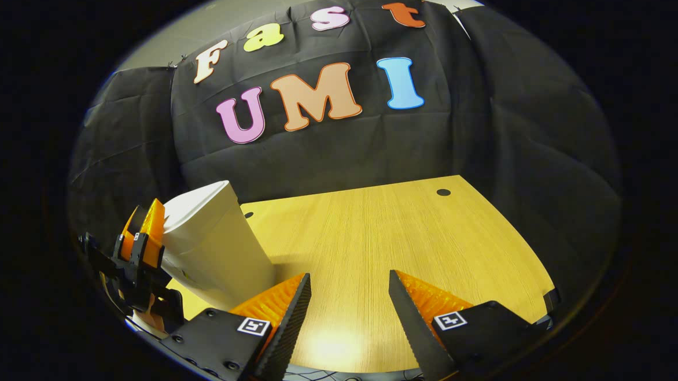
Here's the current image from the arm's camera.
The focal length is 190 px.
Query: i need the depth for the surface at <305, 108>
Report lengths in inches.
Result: 36.0
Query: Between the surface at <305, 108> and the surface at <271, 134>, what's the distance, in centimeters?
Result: 25.5
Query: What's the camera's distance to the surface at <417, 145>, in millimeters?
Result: 967
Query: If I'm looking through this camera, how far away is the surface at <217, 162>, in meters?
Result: 1.080
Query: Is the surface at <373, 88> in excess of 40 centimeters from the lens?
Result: yes
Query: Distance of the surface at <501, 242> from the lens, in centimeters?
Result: 43.3
